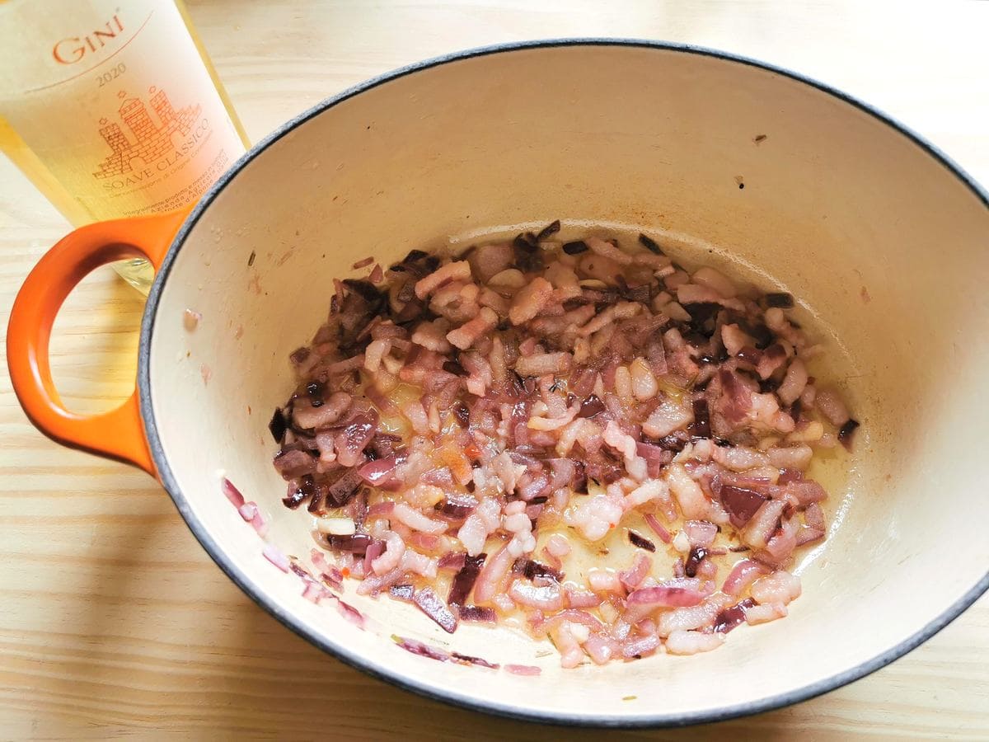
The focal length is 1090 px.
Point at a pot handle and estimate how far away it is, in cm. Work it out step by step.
Location: (40, 320)
Endpoints: (64, 444), (96, 223)
Apparent size = sqrt((96 - 64)^2 + (444 - 223)^2) = 223 px
Actual size ≈ 7.7 cm
Depth = focal length * actual size / apparent size = 1090 * 7.7 / 223 = 37.6 cm
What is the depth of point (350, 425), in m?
0.481
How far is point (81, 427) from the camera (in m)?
0.362
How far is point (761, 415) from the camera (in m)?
0.479
